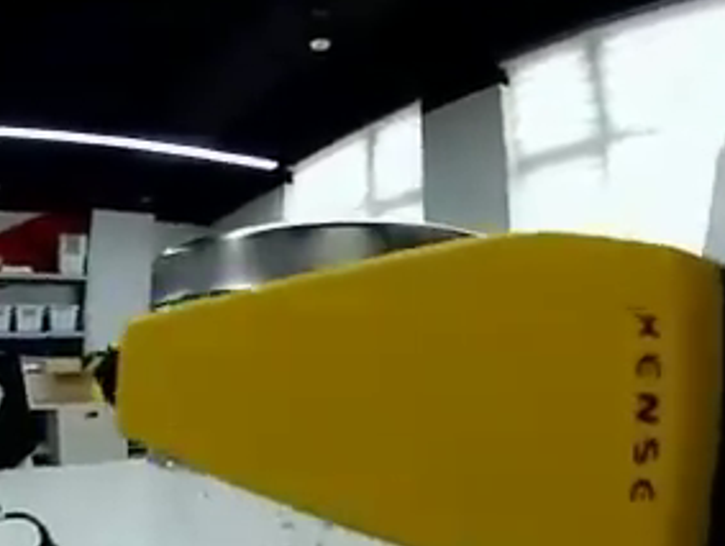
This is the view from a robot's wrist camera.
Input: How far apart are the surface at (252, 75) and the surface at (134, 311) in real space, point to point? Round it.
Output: 268 cm
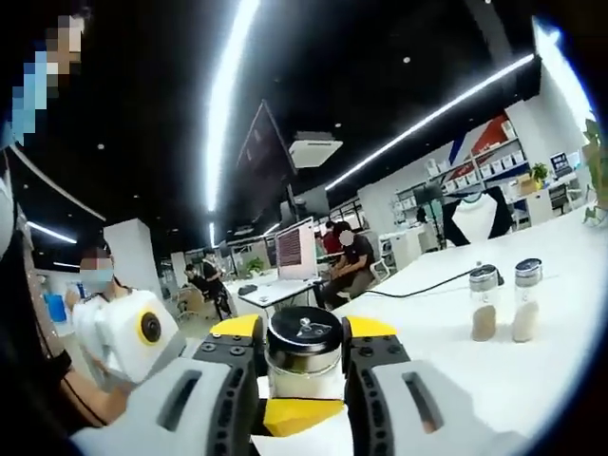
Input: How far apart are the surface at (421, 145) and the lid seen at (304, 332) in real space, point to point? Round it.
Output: 578 cm
